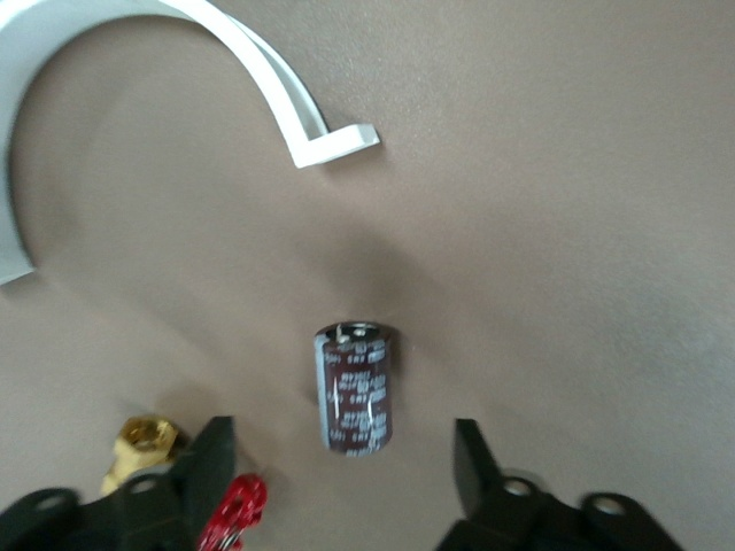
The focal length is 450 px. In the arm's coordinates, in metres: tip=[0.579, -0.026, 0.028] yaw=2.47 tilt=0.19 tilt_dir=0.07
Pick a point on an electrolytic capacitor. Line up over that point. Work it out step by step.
Electrolytic capacitor: at (356, 387)
Spot straight below the gripper: (347, 435)
Offset right in the image ≈ 0.003 m
Offset up in the image ≈ 0.020 m
Image right, in the arm's axes = (cos(yaw), sin(yaw)) = (cos(2.47), sin(2.47)) = (-0.783, 0.622)
Image up, in the arm's axes = (-sin(yaw), cos(yaw)) = (-0.622, -0.783)
Move = offset right × image right + offset up × image up = 0.003 × (-0.783, 0.622) + 0.020 × (-0.622, -0.783) = (-0.015, -0.014) m
New position = tip + move = (0.579, -0.026) + (-0.015, -0.014) = (0.564, -0.040) m
Distance to move = √((-0.015)² + (-0.014)²) = 0.021 m
Lined up already (within 0.02 m)? 0.021 ≥ 0.02, so no
